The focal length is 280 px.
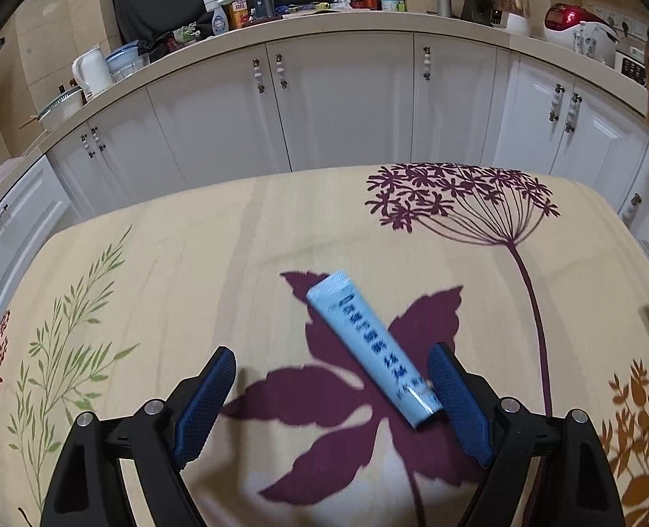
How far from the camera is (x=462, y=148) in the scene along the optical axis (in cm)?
87.1

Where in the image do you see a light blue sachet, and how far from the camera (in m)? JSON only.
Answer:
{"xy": [367, 343], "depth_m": 0.114}

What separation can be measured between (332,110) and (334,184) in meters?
0.721

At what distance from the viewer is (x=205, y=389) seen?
0.081 m

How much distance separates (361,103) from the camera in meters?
0.766

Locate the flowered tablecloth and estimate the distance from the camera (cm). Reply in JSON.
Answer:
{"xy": [183, 267], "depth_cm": 17.0}

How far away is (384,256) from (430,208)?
0.055m

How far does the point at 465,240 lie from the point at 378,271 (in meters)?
0.060

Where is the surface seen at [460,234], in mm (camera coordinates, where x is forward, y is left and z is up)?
(158, -85, 19)

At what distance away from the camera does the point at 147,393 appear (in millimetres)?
113

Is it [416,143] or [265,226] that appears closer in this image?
[265,226]

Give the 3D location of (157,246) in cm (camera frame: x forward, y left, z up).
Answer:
(19.1, 13.3, 1.5)

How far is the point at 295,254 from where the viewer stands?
0.164 m

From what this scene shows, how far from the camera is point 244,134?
0.835m

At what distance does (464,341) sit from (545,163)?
81.6 cm

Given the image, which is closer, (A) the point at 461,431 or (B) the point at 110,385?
(A) the point at 461,431

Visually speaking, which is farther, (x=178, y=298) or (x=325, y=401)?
(x=178, y=298)

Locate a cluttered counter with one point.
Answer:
(282, 15)

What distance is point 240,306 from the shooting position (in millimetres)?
144

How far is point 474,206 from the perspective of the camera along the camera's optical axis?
17.3 cm
